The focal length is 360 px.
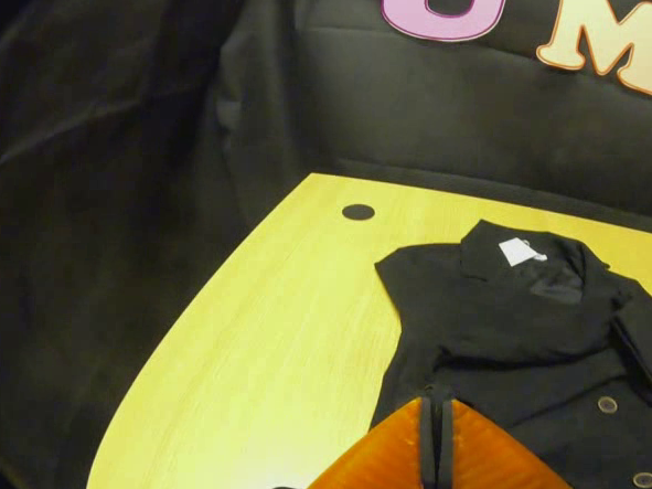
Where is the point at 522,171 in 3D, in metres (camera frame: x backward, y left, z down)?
(-0.715, -0.453, -0.205)

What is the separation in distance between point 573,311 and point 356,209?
0.381m

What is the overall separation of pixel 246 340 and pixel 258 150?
0.672 meters

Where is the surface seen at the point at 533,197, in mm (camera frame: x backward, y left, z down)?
(-739, -499, -140)

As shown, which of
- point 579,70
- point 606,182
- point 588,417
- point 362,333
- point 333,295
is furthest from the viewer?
point 606,182

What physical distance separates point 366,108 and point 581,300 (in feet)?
2.186

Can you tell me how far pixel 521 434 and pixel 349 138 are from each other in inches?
31.22

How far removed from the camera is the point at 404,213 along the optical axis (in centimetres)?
56.6

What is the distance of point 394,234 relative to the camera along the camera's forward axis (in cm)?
50.9

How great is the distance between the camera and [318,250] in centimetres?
47.6

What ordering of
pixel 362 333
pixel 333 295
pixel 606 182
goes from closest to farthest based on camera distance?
pixel 362 333
pixel 333 295
pixel 606 182

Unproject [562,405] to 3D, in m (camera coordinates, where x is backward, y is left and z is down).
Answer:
(-0.222, -0.193, 0.164)

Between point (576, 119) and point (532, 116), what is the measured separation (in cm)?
10.6

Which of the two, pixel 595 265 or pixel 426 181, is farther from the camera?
pixel 426 181

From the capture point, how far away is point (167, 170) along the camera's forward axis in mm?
649

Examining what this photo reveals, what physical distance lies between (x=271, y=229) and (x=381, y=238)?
16.7 centimetres

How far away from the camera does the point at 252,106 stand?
812 mm

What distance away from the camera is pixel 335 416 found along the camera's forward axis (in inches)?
10.11

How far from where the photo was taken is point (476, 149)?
28.76 inches

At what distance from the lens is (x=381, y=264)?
0.436 metres

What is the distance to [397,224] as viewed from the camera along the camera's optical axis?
1.746ft

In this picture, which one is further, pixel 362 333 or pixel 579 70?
pixel 579 70

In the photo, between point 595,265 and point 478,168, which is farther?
point 478,168
